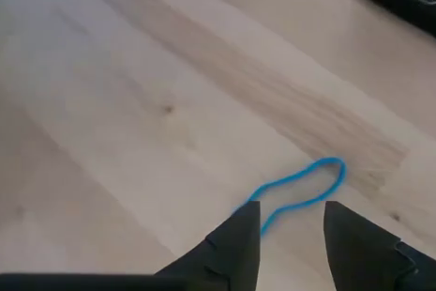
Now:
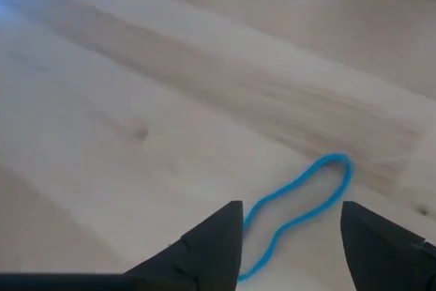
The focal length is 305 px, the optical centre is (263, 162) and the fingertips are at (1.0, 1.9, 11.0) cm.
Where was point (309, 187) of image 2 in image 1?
[307, 181]
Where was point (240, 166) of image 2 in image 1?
[251, 153]
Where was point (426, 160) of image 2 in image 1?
[406, 178]
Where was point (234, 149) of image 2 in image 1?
[249, 138]
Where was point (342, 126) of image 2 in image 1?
[344, 136]
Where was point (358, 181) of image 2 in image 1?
[348, 183]
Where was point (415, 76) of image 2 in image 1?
[410, 108]
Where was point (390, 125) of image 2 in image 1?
[383, 143]
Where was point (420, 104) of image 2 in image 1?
[410, 131]
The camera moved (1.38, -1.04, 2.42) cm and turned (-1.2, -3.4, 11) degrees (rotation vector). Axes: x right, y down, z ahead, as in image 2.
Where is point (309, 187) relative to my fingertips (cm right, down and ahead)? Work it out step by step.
Same point in image 1: (307, 181)
Lens distortion: small
Corrected for the turn = (307, 181) rotated by (1.2, 3.4, -11) degrees = (328, 164)
Shift in y = 164 − 187 = -23 px
Pixels from centre = 164 − 162 = 2 px
Depth = (focal length × move down − pixels from centre × move ahead) ÷ shift = (305 × (-1.04) − 2 × 2.42) ÷ (-23) = (-317.2 − 4.84) ÷ (-23) = -322.04 ÷ (-23) = 14.0 cm
Right of the camera = (x − centre x) × depth ÷ focal length = (309 − 263) × 14.0 ÷ 305 = 2.1 cm
Down from the camera = (y − centre y) × depth ÷ focal length = (187 − 162) × 14.0 ÷ 305 = 1.1 cm
From the fingertips = (right, down, depth) − fingertips = (2.1, 1.1, 14.0) − (1.0, 1.9, 11.0) = (1.1, -0.8, 3.0) cm
Between the fingers? no
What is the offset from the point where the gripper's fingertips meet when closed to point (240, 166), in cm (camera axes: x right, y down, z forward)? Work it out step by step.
Same point in image 1: (251, 153)
Lens distortion: small
Corrected for the turn = (251, 153) rotated by (1.2, 3.4, -11) degrees = (267, 147)
Shift in x = 267 − 240 = 27 px
Pixels from centre = 267 − 263 = 4 px
Depth = (focal length × move right − pixels from centre × move ahead) ÷ shift = (305 × 1.38 − 4 × 2.42) ÷ 27 = (420.9 − 9.68) ÷ 27 = 411.22 ÷ 27 = 15.2 cm
Right of the camera = (x − centre x) × depth ÷ focal length = (240 − 263) × 15.2 ÷ 305 = -1.1 cm
Down from the camera = (y − centre y) × depth ÷ focal length = (166 − 162) × 15.2 ÷ 305 = 0.2 cm
From the fingertips = (right, down, depth) − fingertips = (-1.1, 0.2, 15.2) − (1.0, 1.9, 11.0) = (-2.1, -1.7, 4.2) cm
Between the fingers? no
